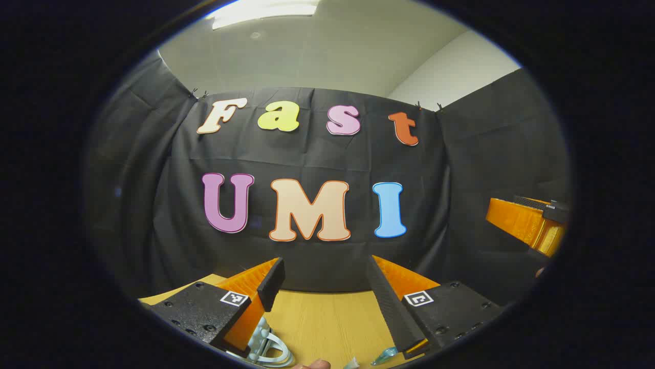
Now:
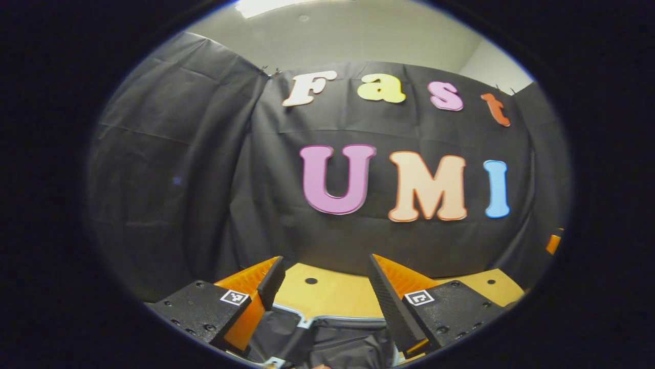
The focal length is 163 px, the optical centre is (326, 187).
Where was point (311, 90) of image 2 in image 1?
[221, 118]
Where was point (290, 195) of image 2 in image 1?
[196, 215]
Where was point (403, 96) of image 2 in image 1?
[297, 124]
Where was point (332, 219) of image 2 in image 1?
[227, 237]
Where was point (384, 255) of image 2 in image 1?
hidden
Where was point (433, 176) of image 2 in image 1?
[311, 201]
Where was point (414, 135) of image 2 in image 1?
[299, 162]
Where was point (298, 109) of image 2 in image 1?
[207, 137]
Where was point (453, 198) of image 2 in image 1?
[334, 221]
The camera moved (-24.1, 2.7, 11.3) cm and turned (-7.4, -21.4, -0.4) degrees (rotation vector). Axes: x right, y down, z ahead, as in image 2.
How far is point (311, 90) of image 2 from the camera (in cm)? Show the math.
Match in image 1: (221, 118)
Lens distortion: too large to triangulate
Depth ~ 80.9 cm
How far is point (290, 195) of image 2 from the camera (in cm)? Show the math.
Match in image 1: (196, 215)
Lens distortion: too large to triangulate
Depth ~ 77.5 cm
